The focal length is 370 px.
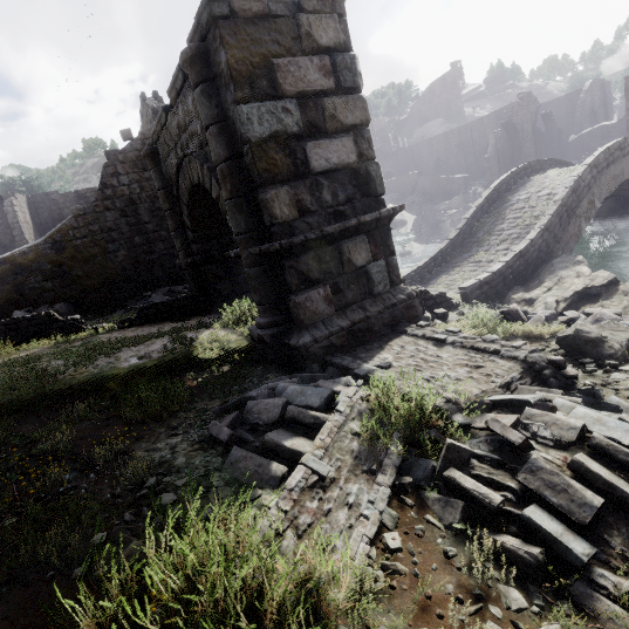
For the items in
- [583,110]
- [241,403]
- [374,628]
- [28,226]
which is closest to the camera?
[374,628]

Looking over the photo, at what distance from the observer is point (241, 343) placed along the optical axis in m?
8.05

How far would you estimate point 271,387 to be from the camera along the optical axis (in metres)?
6.10

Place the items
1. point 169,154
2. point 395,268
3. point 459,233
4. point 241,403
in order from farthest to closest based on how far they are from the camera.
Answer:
point 459,233, point 169,154, point 395,268, point 241,403

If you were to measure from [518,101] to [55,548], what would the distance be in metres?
44.9

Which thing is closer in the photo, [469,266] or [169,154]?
[169,154]

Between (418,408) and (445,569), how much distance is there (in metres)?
1.98

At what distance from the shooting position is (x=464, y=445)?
3.87 meters

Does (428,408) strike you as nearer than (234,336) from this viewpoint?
Yes

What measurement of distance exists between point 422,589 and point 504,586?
60 cm

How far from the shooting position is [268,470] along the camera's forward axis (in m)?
4.06

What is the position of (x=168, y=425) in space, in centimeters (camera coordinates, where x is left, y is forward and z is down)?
(214, 536, 162)

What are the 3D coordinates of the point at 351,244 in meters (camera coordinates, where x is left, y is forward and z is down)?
(-0.69, 7.04, -1.32)

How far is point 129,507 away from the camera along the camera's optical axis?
146 inches

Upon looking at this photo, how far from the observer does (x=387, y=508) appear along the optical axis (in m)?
3.50

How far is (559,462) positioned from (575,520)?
58 centimetres

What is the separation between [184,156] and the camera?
8666 mm

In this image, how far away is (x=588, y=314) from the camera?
864cm

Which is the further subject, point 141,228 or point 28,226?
point 28,226

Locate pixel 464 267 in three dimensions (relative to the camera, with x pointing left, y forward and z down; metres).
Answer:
(-6.02, 15.45, -1.90)

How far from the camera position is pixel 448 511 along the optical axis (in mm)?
3437

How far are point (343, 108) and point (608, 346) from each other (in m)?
5.83

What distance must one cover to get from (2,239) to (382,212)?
3411 cm
